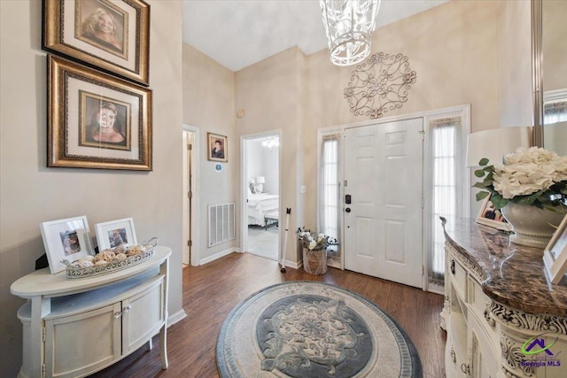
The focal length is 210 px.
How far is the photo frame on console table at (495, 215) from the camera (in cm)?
141.2
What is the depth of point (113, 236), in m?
1.43
